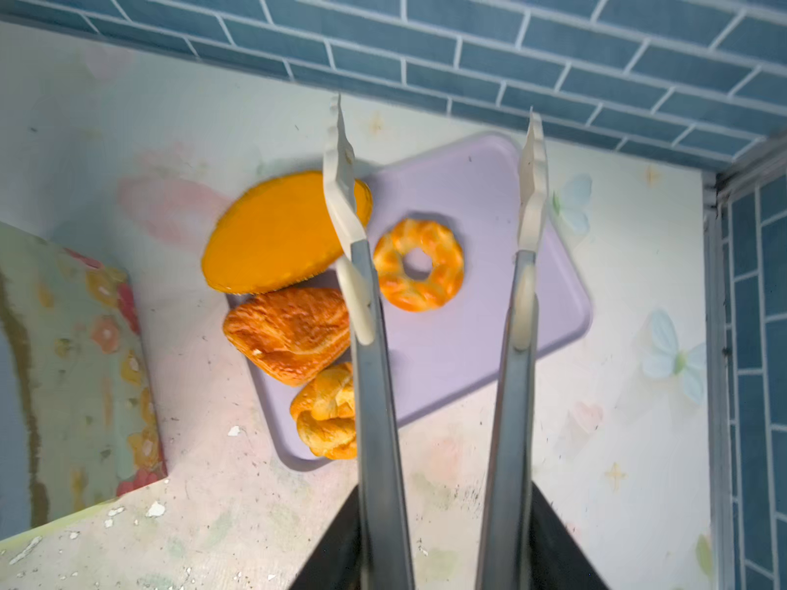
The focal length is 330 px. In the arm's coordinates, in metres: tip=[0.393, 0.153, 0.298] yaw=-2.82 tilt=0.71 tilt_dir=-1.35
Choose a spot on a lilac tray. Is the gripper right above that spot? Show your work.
Lilac tray: at (456, 185)
Spot straight below the gripper: (414, 421)
Offset right in the picture ≈ 0.050 m
Offset up in the picture ≈ 0.270 m
Picture right, in the arm's axes = (cos(yaw), sin(yaw)) = (cos(-2.82), sin(-2.82)) = (-0.949, -0.316)
Picture up, in the arm's axes = (-sin(yaw), cos(yaw)) = (0.316, -0.949)
Move = offset right · picture right + offset up · picture up = 0.050 · (-0.949, -0.316) + 0.270 · (0.316, -0.949) = (0.038, -0.272) m
New position = tip + move = (0.393, 0.153) + (0.038, -0.272) = (0.431, -0.119) m
Length of the move = √(0.038² + (-0.272)²) = 0.275 m
Lined up (within 0.02 m)? 0.275 ≥ 0.02, so no
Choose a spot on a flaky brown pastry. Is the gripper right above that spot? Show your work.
Flaky brown pastry: at (289, 328)
Spot straight below the gripper: (414, 421)
Offset right in the picture ≈ -0.120 m
Offset up in the picture ≈ 0.084 m
Picture right, in the arm's axes = (cos(yaw), sin(yaw)) = (cos(-2.82), sin(-2.82)) = (-0.949, -0.316)
Picture up, in the arm's axes = (-sin(yaw), cos(yaw)) = (0.316, -0.949)
Move = offset right · picture right + offset up · picture up = -0.120 · (-0.949, -0.316) + 0.084 · (0.316, -0.949) = (0.140, -0.042) m
New position = tip + move = (0.393, 0.153) + (0.140, -0.042) = (0.533, 0.111) m
Length of the move = √(0.140² + (-0.042)²) = 0.146 m
Lined up (within 0.02 m)? 0.146 ≥ 0.02, so no
